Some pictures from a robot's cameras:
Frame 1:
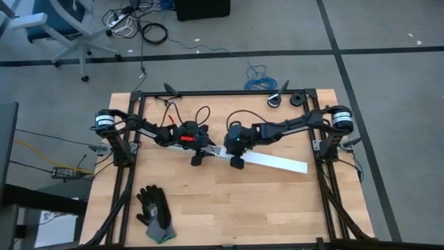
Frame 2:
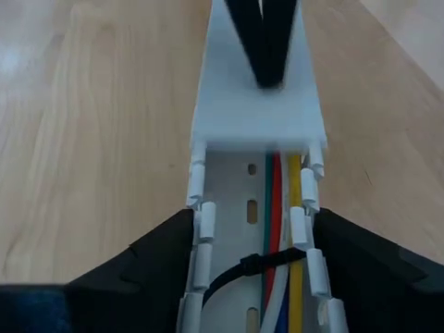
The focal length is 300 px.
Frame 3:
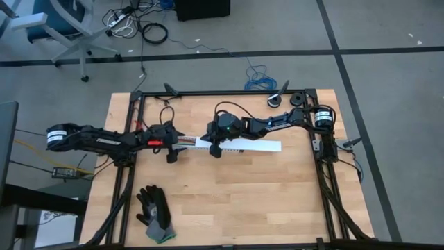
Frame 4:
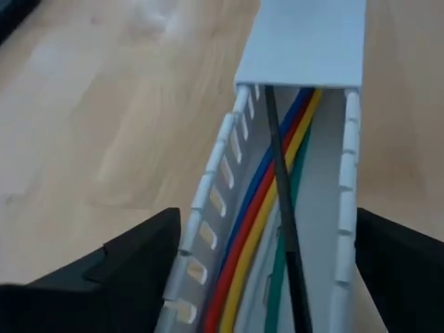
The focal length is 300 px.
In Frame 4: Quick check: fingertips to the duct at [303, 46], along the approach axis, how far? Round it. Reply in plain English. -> Looking down the gripper's axis, the fingertips are behind the duct at [303, 46] by 4 cm.
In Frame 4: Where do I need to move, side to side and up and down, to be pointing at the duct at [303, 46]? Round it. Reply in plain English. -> Lining the jaws up with the duct at [303, 46] requires a translation of 2 cm right and 6 cm up.
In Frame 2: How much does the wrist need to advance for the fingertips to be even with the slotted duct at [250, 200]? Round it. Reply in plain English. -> The fingertips would come level with the slotted duct at [250, 200] after a forward move of 3 cm.
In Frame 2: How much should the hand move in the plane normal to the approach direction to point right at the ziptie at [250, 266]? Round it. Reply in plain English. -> Aligning the claw with the ziptie at [250, 266] in the gripper's frame takes 0 cm left and 2 cm down.
